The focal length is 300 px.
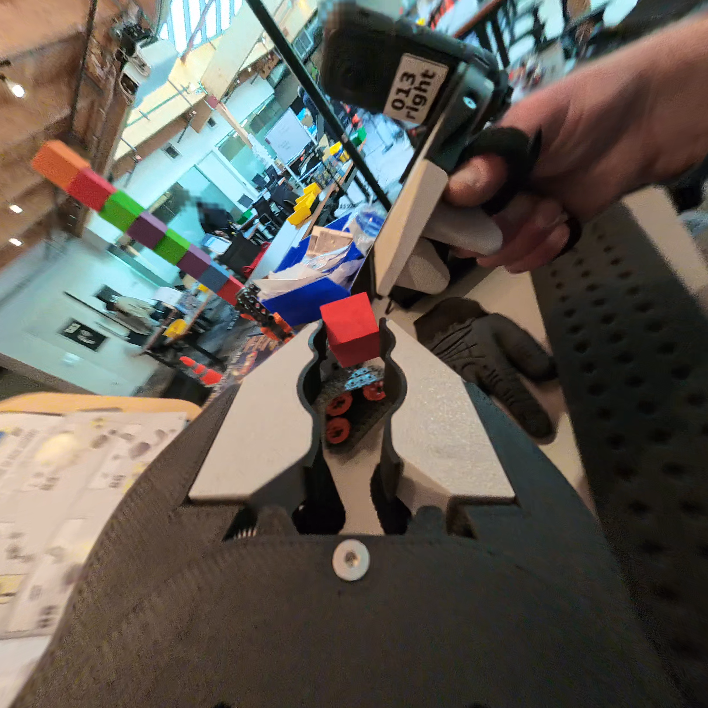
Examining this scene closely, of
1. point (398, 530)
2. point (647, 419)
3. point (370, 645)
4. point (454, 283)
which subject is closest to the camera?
point (370, 645)

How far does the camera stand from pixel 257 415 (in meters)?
0.082

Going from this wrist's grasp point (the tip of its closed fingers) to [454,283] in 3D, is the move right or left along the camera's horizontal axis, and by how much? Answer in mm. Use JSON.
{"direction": "right", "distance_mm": 152}

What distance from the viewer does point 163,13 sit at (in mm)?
3310

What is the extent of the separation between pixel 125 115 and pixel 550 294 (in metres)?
6.357

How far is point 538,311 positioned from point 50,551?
0.497 m

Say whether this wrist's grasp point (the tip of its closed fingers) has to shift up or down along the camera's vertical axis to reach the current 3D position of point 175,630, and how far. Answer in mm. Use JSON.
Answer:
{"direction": "down", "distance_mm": 54}

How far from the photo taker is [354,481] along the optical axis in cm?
35.9

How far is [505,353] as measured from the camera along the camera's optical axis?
0.307 meters

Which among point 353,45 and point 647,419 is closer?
point 353,45

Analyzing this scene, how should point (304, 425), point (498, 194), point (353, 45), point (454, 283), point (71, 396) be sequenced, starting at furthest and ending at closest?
1. point (454, 283)
2. point (71, 396)
3. point (353, 45)
4. point (498, 194)
5. point (304, 425)

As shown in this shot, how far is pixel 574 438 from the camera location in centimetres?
24.3

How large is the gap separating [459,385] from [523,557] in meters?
0.048

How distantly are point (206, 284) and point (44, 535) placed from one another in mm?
264

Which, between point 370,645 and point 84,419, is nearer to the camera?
point 370,645

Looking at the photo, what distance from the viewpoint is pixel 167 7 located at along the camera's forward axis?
3.322m

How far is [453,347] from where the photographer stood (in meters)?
0.340

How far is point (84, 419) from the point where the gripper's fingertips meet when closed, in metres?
0.346

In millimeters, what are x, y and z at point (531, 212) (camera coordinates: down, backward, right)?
(-85, -178, 107)

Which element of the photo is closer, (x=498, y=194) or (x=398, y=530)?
(x=498, y=194)

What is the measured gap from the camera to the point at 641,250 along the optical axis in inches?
10.63

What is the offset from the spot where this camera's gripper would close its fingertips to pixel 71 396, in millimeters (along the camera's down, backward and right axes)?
(65, -194, -329)

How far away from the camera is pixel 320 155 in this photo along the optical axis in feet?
9.435

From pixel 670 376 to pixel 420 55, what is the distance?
0.876 ft

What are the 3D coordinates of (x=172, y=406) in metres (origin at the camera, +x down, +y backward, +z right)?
(0.062, -0.352, -0.216)

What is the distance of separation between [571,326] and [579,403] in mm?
78

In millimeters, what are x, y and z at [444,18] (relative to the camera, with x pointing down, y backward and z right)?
(-2584, -2286, 697)
